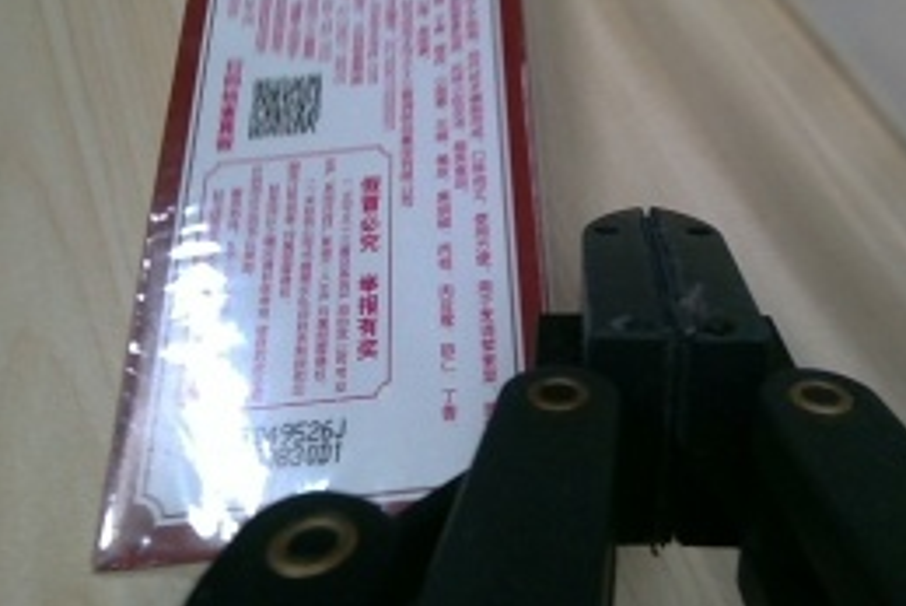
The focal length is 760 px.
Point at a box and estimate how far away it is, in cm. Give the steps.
Location: (341, 303)
Opposite edges: (157, 189), (537, 251)
Apparent size = √((537 - 157)² + (251 - 189)²) = 385 px
True size ≈ 5.9 cm
Depth = focal length × true size / apparent size = 760 × 5.9 / 385 = 11.6 cm
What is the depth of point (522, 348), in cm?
10.1
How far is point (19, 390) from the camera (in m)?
0.13
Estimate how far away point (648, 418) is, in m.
0.07
